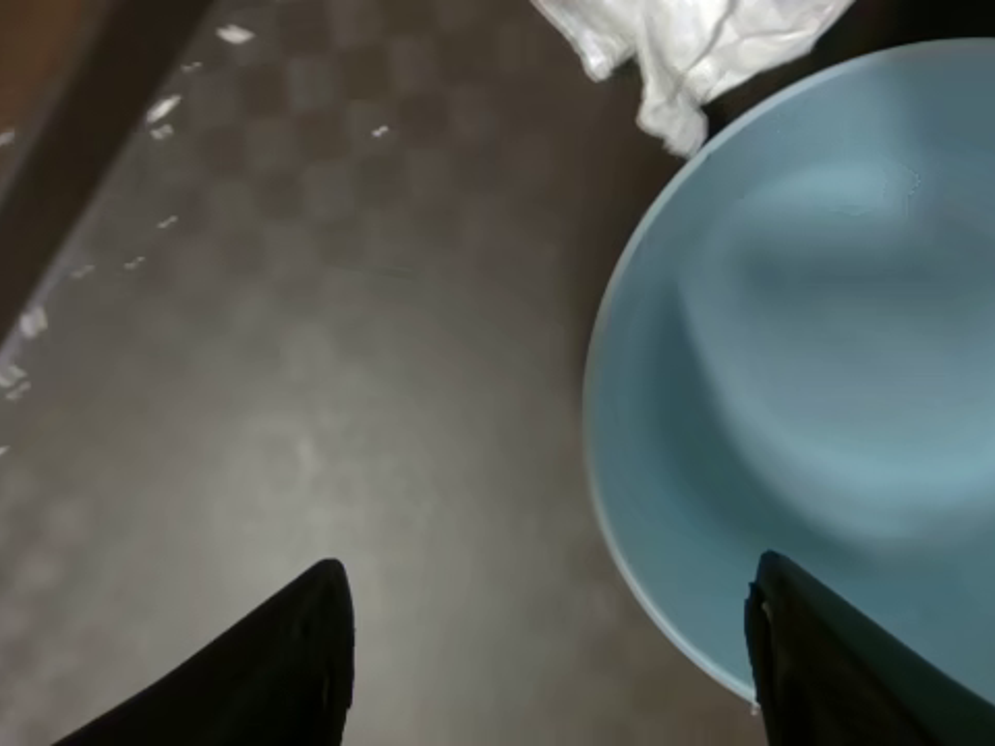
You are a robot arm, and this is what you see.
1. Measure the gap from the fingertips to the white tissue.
0.120m
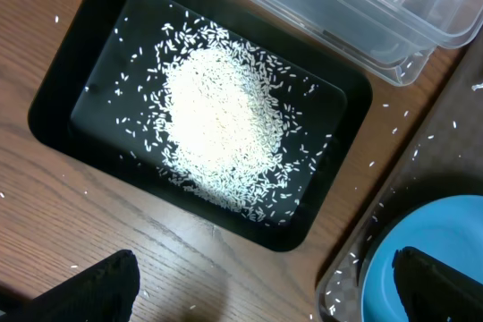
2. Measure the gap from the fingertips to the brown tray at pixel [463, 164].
0.317m
